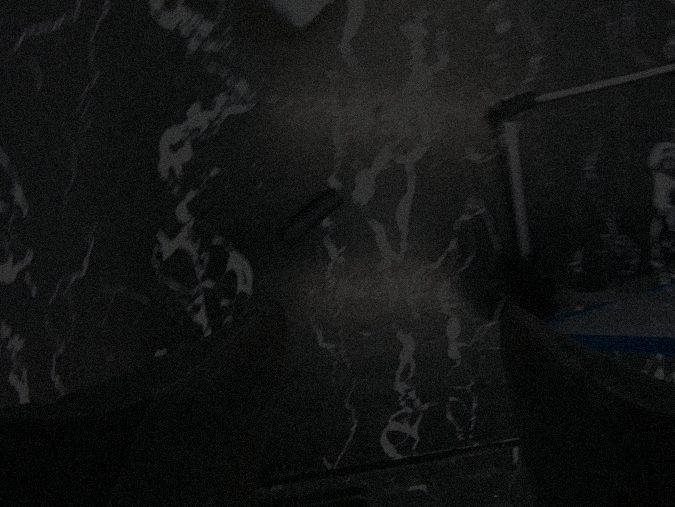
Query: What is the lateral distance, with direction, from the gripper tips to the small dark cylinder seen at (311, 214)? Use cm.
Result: Left: 4.7 cm.
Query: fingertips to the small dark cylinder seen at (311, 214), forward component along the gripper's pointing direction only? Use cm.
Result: 10.5 cm.
